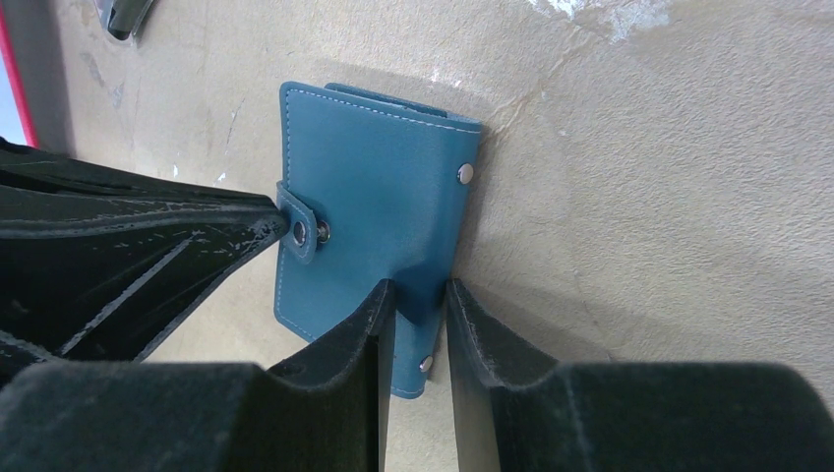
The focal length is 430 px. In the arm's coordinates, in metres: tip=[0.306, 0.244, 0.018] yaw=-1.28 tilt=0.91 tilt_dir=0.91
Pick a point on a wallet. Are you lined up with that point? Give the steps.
Wallet: pixel (381, 151)
Going straight down, the gripper lands at: (420, 286)
Error right in the image ≈ -0.009 m
Error up in the image ≈ 0.047 m
Image right, in the arm's axes = (cos(yaw), sin(yaw)) = (cos(-1.28), sin(-1.28)) = (0.287, -0.958)
Image up, in the arm's axes = (-sin(yaw), cos(yaw)) = (0.958, 0.287)
Move = error right × image right + error up × image up = -0.009 × (0.287, -0.958) + 0.047 × (0.958, 0.287) = (0.042, 0.022) m
New position = tip + move = (0.306, 0.244) + (0.042, 0.022) = (0.348, 0.266) m
Length of the move = √(0.042² + 0.022²) = 0.047 m
Lined up (within 0.02 m)? 0.047 ≥ 0.02, so no
